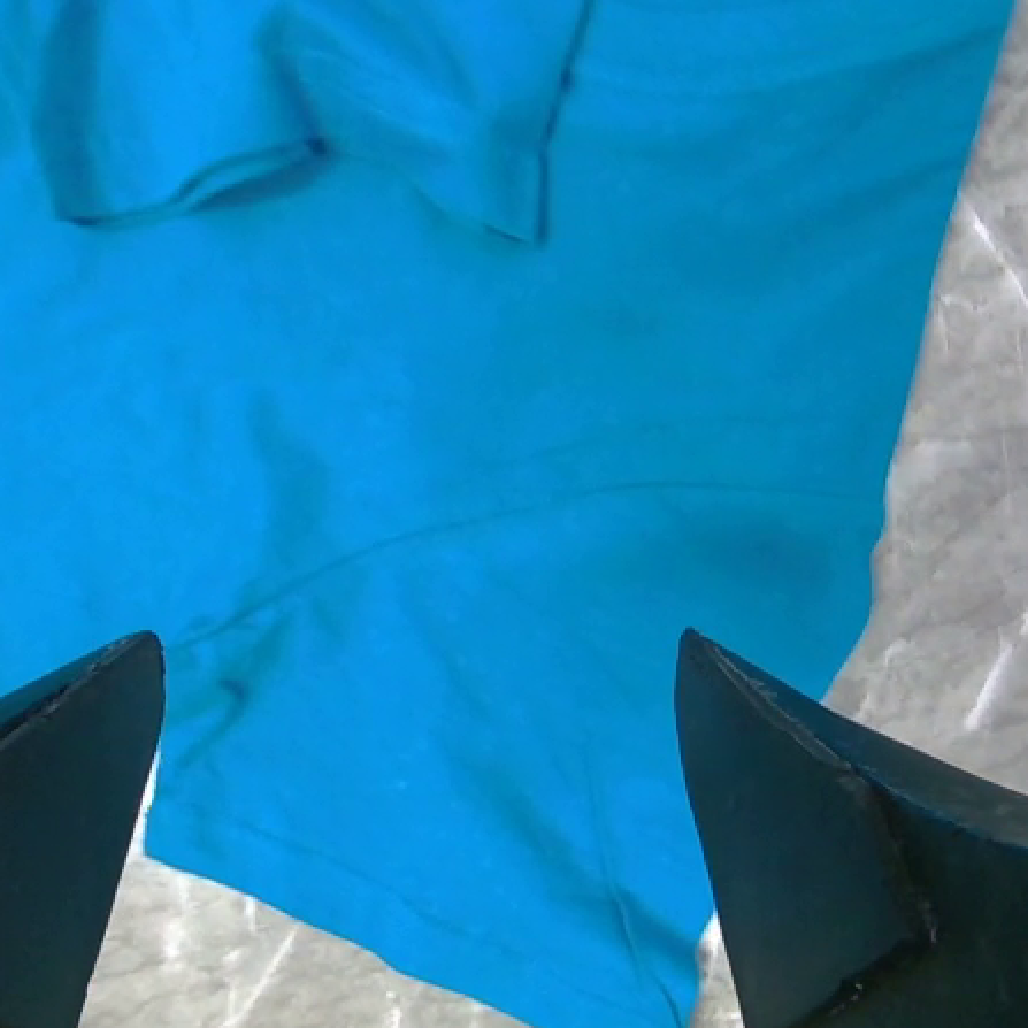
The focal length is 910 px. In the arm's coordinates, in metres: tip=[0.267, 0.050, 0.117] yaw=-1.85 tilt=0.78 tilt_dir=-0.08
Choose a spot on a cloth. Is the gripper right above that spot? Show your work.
Cloth: at (415, 357)
Where the gripper would land: (506, 570)
Error right in the image ≈ -0.026 m
Error up in the image ≈ 0.059 m
Image right, in the arm's axes = (cos(yaw), sin(yaw)) = (cos(-1.85), sin(-1.85)) = (-0.276, -0.961)
Image up, in the arm's axes = (-sin(yaw), cos(yaw)) = (0.961, -0.276)
Move = error right · image right + error up · image up = -0.026 · (-0.276, -0.961) + 0.059 · (0.961, -0.276) = (0.064, 0.009) m
New position = tip + move = (0.267, 0.050) + (0.064, 0.009) = (0.331, 0.059) m
Distance to move = √(0.064² + 0.009²) = 0.065 m
Lined up (within 0.02 m)? 0.065 ≥ 0.02, so no
